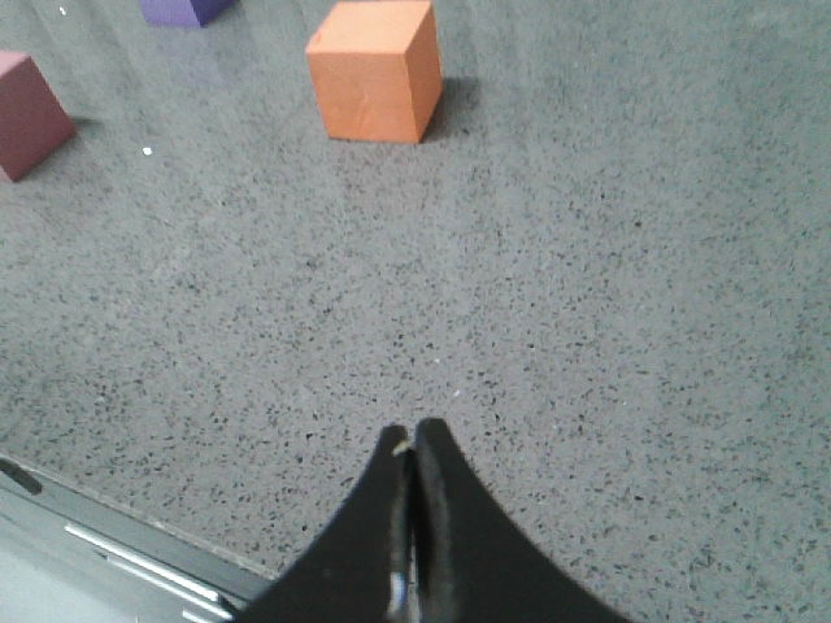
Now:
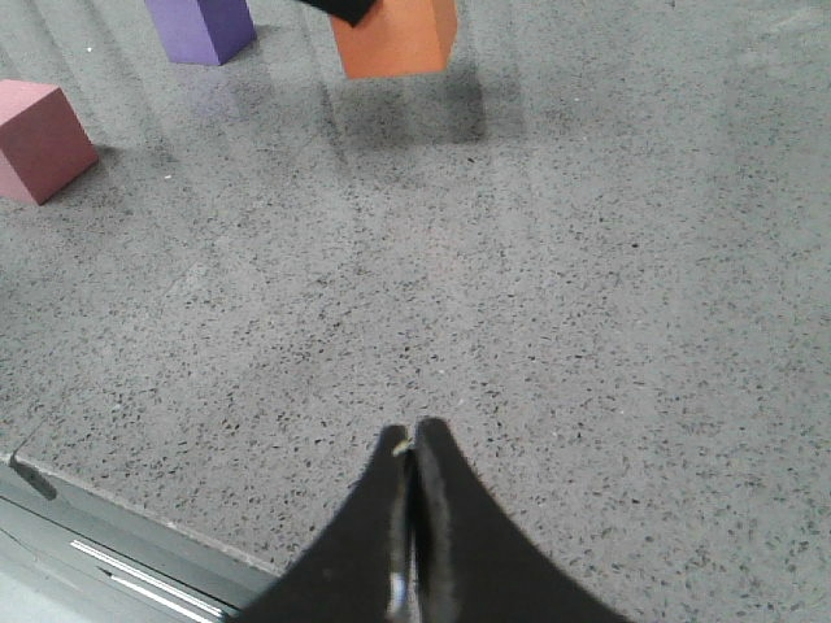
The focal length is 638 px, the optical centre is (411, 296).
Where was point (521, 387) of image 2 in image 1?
[519, 377]
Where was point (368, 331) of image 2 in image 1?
[359, 318]
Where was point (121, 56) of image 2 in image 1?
[97, 19]
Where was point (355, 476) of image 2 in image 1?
[348, 473]
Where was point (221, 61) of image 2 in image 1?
[201, 23]
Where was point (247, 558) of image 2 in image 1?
[237, 559]
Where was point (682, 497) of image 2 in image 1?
[686, 494]
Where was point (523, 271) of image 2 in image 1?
[521, 253]
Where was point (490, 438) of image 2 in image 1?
[487, 431]
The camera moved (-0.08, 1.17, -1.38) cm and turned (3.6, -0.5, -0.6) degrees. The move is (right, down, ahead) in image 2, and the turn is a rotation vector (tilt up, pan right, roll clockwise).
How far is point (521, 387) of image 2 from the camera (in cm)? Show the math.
In image 1: (519, 377)
Lens distortion: small
With the camera's turn undone = (519, 377) rotated by (-3.6, 0.5, 0.6) degrees = (525, 419)
Disparity in y = 419 - 387 = 32 px
Pixels from centre = 419 - 296 = 123 px
Depth = (focal length · move down - pixels from centre · move ahead) / disparity = (638 · 1.17 - 123 · (-1.38)) / 32 = (746.46 - (-169.74)) / 32 = 916.2 / 32 = 28.6 cm
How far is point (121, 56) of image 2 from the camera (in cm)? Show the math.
In image 1: (97, 19)
Lens distortion: small
With the camera's turn undone = (97, 19) rotated by (-3.6, 0.5, 0.6) degrees = (114, 63)
Disparity in x = 114 - 121 = -7 px, too small to triangulate
Estimated depth ≈ 61.3 cm
